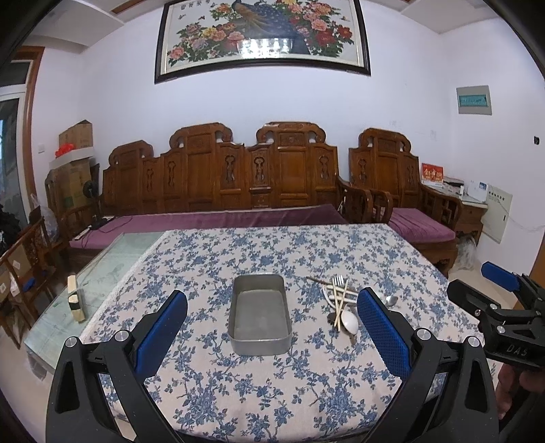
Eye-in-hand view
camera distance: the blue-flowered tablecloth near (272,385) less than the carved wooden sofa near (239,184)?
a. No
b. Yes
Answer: b
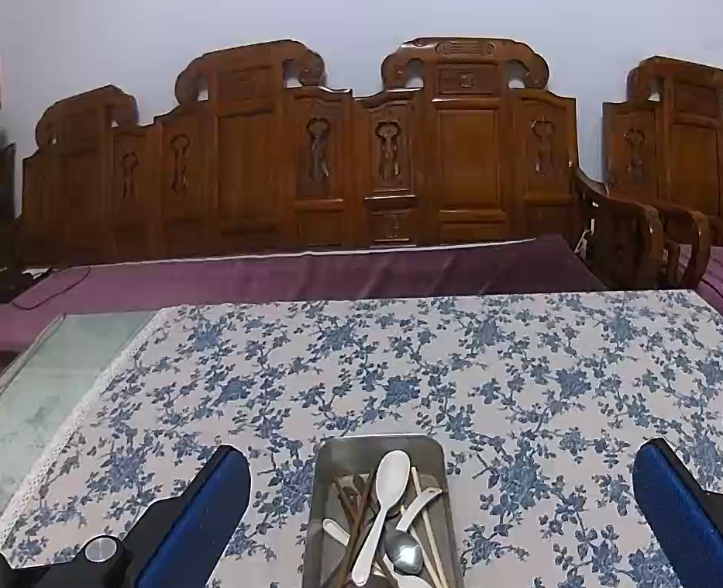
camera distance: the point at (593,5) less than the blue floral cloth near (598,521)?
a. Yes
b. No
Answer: b
